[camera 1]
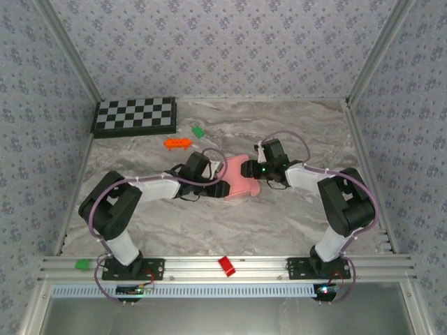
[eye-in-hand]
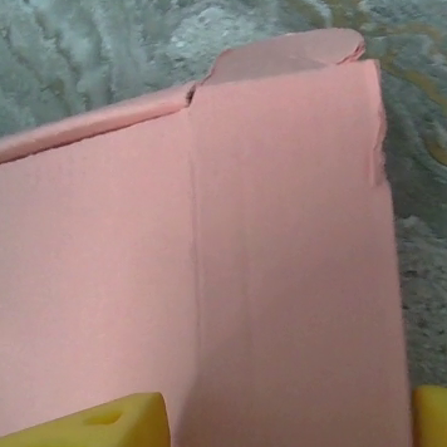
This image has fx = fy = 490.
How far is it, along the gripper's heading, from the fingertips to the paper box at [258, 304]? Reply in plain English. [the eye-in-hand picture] 1.3 cm more.
